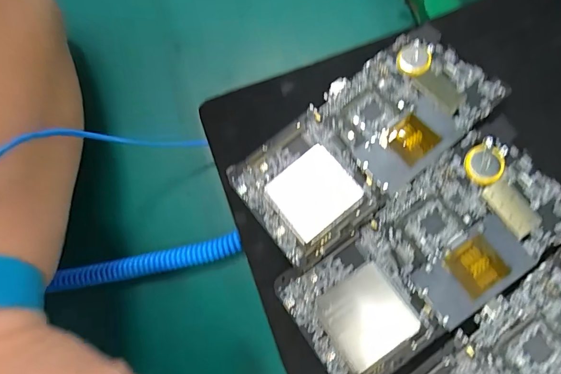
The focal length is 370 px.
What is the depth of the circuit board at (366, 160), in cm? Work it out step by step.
Endpoints: (262, 226), (462, 59)
Physical span ≈ 14.9 cm
Span in the image = √((462 − 262)² + (226 − 59)²) = 261 px
Distance from the camera = focal length × physical span ÷ span in the image = 370 × 14.9 ÷ 261 = 21.1 cm
